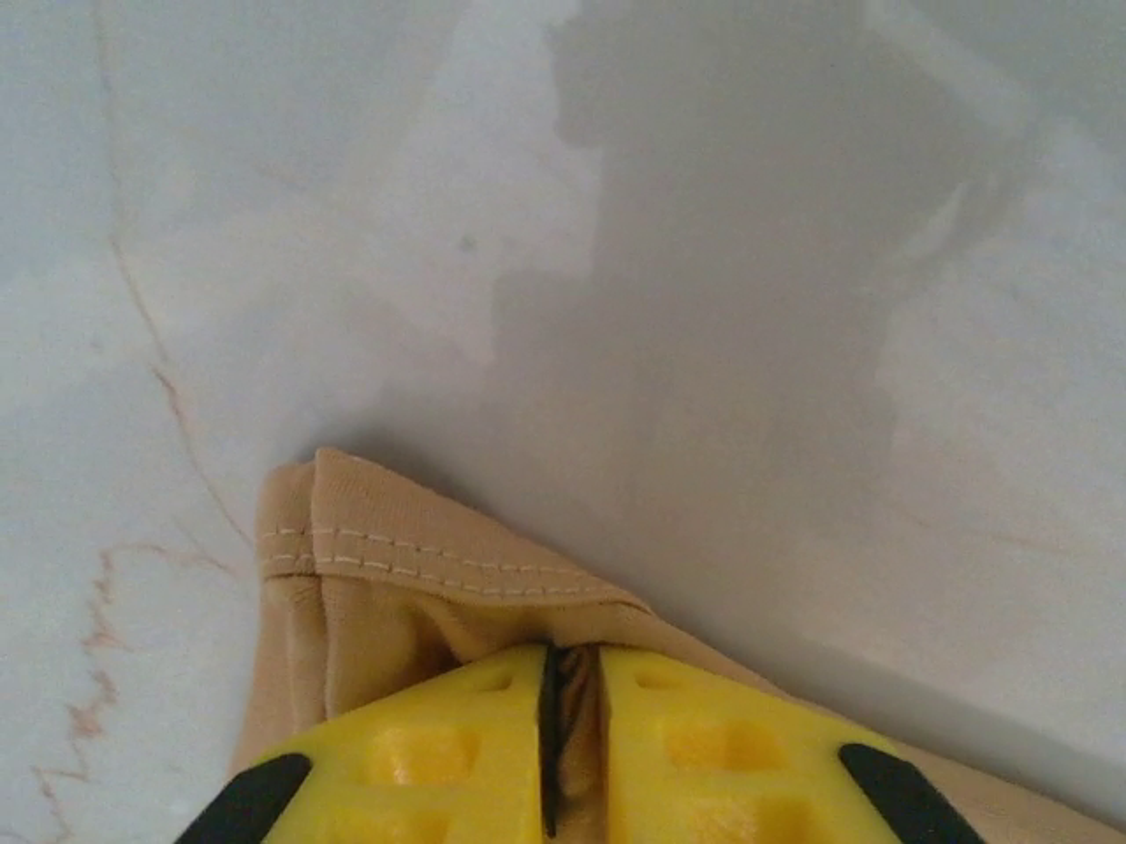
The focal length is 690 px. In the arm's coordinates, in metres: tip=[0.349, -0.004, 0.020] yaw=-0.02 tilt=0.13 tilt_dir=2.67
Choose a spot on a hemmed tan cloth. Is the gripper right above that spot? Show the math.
Hemmed tan cloth: pixel (405, 572)
Going straight down, the gripper lands at: (575, 678)
Error right in the image: about -0.019 m
Error up in the image: about 0.020 m
Image right, in the arm's axes = (cos(yaw), sin(yaw)) = (cos(-0.02), sin(-0.02)) = (1.000, -0.020)
Image up, in the arm's axes = (-sin(yaw), cos(yaw)) = (0.020, 1.000)
Move = error right * image right + error up * image up = -0.019 * (1.000, -0.020) + 0.020 * (0.020, 1.000) = (-0.019, 0.020) m
Goal = tip + move = (0.349, -0.004) + (-0.019, 0.020) = (0.330, 0.016) m
Length of the move = sqrt((-0.019)^2 + 0.020^2) = 0.028 m
Lined up (within 0.02 m)? 0.028 >= 0.02, so no
